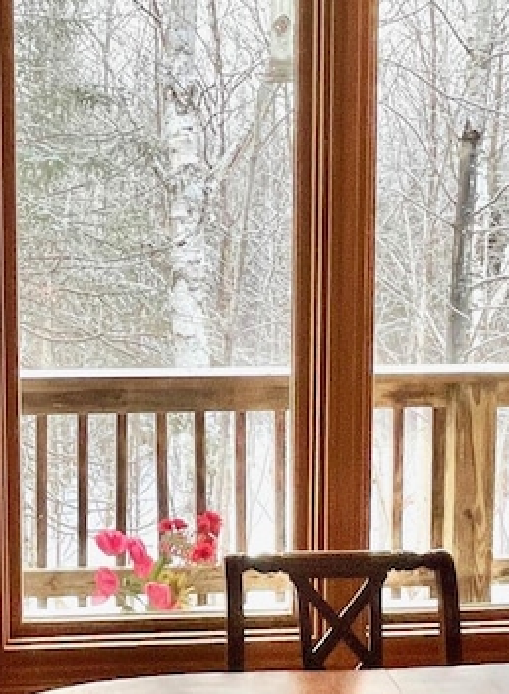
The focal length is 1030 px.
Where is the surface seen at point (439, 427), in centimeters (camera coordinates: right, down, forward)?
(40, 17, 236)

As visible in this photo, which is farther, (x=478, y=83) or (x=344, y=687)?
(x=478, y=83)

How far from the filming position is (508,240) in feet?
7.30

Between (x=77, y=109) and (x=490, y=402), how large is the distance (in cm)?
111

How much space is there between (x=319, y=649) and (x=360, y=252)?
76cm

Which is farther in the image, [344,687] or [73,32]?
[73,32]

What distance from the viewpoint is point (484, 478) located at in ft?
8.01

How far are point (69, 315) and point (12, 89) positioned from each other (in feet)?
1.52

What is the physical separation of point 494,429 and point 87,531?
3.06 ft

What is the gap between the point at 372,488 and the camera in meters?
2.23

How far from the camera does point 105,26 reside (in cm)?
197

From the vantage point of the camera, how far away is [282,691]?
1.52 meters

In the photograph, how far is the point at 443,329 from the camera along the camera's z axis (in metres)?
2.24

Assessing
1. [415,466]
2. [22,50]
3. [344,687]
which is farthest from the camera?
[415,466]

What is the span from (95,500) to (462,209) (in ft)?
3.23

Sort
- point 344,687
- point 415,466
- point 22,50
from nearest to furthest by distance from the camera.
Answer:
point 344,687 < point 22,50 < point 415,466

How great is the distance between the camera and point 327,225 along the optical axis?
6.78ft

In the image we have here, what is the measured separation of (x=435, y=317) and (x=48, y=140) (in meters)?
0.89

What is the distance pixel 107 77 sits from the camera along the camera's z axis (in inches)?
78.3

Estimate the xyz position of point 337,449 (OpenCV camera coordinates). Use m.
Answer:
(0.16, 0.20, 2.13)

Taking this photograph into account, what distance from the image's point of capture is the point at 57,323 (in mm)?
2060

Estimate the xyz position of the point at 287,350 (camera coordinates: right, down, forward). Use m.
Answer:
(0.07, 0.01, 2.16)
